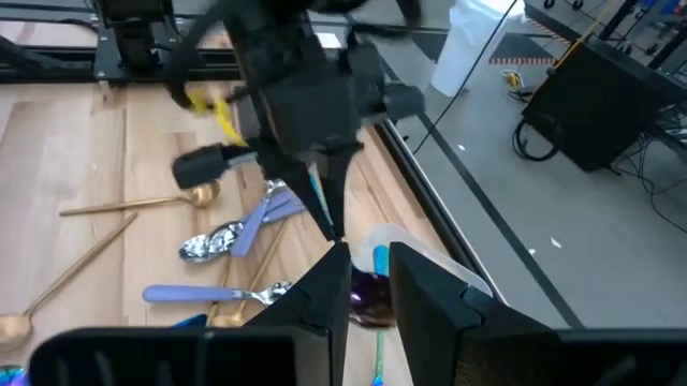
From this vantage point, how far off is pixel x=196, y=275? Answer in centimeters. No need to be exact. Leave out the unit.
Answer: 38
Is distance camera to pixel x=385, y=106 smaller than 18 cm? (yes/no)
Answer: no
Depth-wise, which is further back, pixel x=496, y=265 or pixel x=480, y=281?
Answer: pixel x=496, y=265
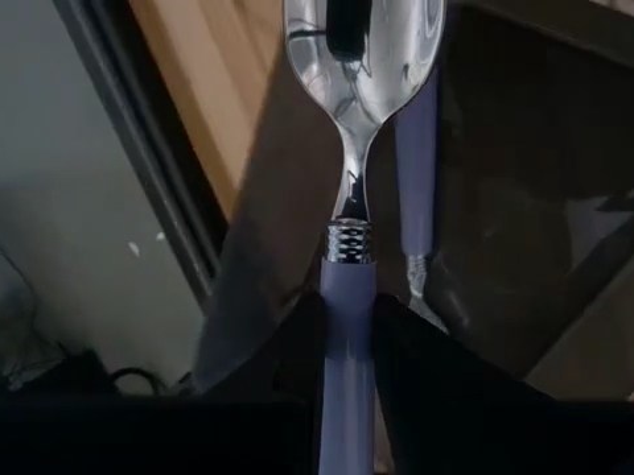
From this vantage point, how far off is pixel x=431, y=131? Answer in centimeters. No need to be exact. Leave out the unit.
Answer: 18
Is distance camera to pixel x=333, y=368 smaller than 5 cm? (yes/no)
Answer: no
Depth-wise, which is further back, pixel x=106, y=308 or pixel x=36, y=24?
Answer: pixel x=106, y=308
